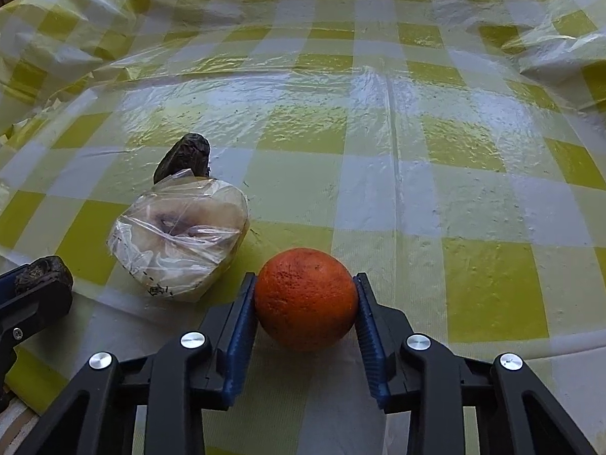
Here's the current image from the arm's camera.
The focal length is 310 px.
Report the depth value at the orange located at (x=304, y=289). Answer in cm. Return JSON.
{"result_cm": 9.7}
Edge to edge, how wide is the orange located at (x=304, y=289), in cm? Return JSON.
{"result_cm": 3.4}
